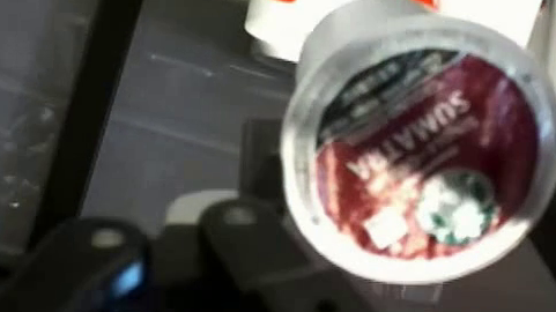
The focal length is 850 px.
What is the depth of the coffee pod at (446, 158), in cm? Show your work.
Real size ≈ 4.8 cm
Opposite edges: (288, 107), (554, 193)
Apparent size = √((554 − 288)² + (193 − 107)²) = 280 px
Depth = focal length × real size / apparent size = 850 × 4.8 / 280 = 14.6 cm
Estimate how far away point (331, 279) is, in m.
0.101
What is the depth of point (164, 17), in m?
0.589
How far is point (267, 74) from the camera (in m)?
0.616
